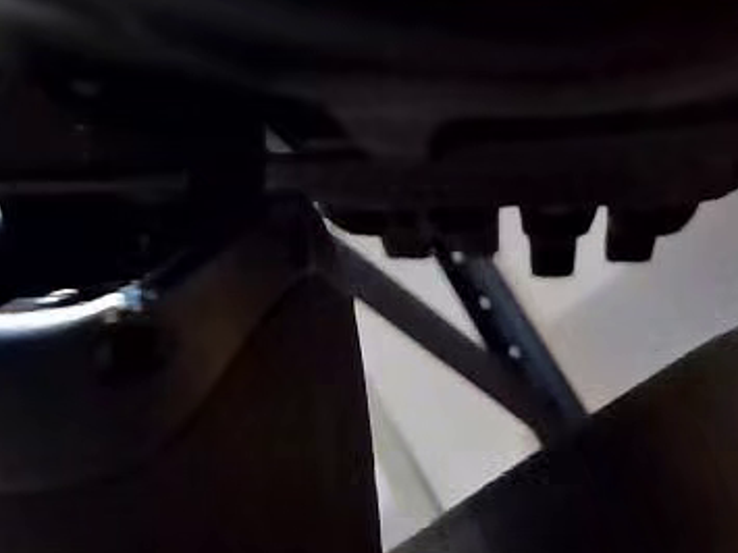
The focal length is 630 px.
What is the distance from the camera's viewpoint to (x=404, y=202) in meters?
0.065

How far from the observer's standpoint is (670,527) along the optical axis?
0.300 feet

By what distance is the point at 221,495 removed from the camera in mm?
50

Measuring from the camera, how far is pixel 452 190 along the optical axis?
0.201ft

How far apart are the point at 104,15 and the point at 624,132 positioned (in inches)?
1.62

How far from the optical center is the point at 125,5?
49 mm

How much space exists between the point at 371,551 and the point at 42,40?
0.056 metres

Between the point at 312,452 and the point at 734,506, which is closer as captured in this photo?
the point at 312,452

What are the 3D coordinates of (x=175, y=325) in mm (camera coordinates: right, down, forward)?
(-14, 4, 48)

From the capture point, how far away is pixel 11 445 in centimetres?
5.1

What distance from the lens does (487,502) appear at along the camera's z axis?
0.101 m

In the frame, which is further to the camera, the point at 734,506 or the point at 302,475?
the point at 734,506

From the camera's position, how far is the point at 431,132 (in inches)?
2.09

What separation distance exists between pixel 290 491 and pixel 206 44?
0.121ft

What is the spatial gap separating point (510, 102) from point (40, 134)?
0.039 metres

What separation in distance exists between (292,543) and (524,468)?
6.7cm

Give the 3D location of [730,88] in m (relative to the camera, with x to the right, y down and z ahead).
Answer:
(0.027, -0.014, 0.045)

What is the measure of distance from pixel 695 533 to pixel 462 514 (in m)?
0.036

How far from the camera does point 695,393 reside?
10.2cm

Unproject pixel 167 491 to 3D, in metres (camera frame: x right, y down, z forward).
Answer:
(-0.014, 0.016, 0.048)

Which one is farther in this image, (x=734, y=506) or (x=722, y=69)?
(x=734, y=506)
